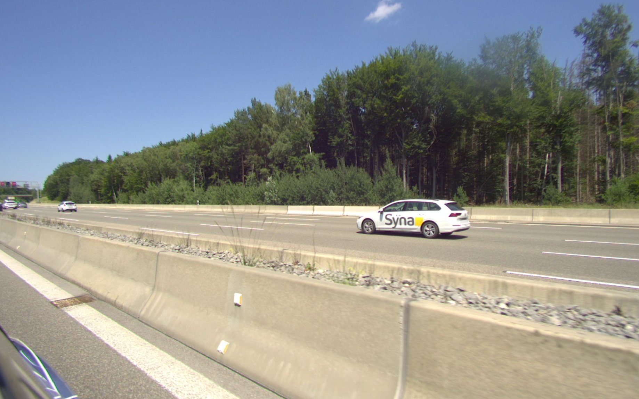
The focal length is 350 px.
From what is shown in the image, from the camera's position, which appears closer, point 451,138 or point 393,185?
point 393,185

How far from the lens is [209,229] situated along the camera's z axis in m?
18.3

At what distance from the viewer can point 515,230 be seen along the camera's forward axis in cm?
1109

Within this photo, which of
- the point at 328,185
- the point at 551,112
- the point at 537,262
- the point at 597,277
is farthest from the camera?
the point at 328,185

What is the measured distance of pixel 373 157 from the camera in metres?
78.8

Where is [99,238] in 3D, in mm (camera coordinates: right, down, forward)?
(-4851, 829, 7614)

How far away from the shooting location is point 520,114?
4471 centimetres

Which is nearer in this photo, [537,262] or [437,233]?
[537,262]

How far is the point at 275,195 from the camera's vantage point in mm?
59392

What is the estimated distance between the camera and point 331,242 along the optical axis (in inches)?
488

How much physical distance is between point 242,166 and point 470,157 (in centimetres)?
4522

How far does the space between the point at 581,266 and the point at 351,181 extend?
4315cm

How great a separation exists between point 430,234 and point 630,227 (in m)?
11.9

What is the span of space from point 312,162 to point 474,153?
28077 millimetres

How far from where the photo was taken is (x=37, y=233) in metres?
9.11

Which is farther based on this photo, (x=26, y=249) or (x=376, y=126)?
(x=376, y=126)

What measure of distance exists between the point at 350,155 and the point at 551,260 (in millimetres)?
63440

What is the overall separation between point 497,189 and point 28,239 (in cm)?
6416

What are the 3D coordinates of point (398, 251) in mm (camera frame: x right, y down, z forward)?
(2216, 1417, 9809)

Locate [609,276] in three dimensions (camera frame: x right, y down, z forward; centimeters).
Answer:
(545, 140, 658)

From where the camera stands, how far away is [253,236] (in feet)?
47.3

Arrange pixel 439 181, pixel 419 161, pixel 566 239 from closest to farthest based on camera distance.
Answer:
pixel 566 239
pixel 419 161
pixel 439 181

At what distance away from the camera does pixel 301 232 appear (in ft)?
52.8
